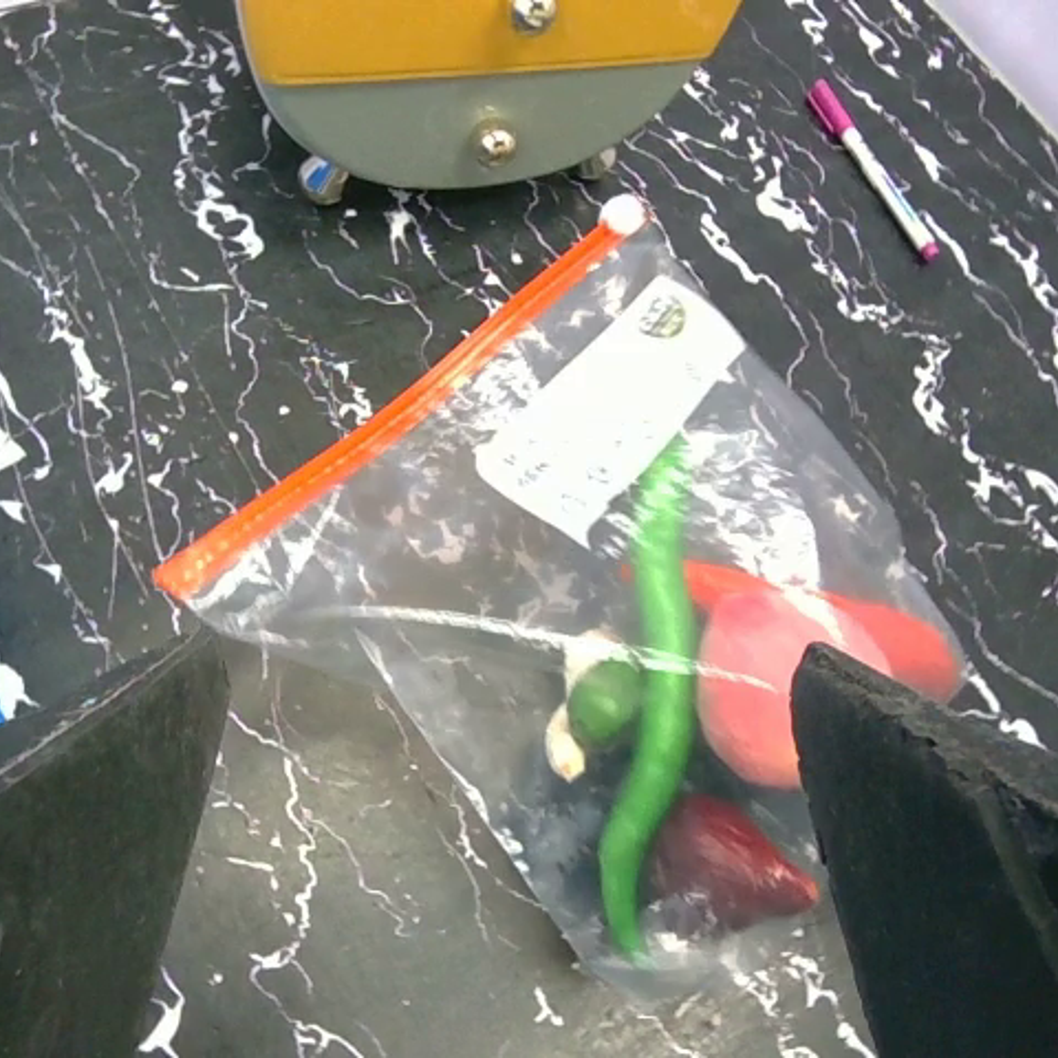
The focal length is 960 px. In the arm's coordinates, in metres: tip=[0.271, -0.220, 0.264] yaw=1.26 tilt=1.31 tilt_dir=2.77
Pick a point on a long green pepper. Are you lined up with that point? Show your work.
Long green pepper: at (657, 684)
Going straight down, the gripper lands at: (373, 846)
Error right in the image ≈ 0.100 m
Error up in the image ≈ 0.056 m
Image right, in the arm's axes = (cos(yaw), sin(yaw)) = (cos(1.26), sin(1.26)) = (0.306, 0.952)
Image up, in the arm's axes = (-sin(yaw), cos(yaw)) = (-0.952, 0.306)
Move = error right · image right + error up · image up = 0.100 · (0.306, 0.952) + 0.056 · (-0.952, 0.306) = (-0.023, 0.112) m
Goal = tip + move = (0.271, -0.220) + (-0.023, 0.112) = (0.248, -0.108) m
Distance to move = √((-0.023)² + 0.112²) = 0.114 m
Lined up (within 0.02 m)? 0.114 ≥ 0.02, so no
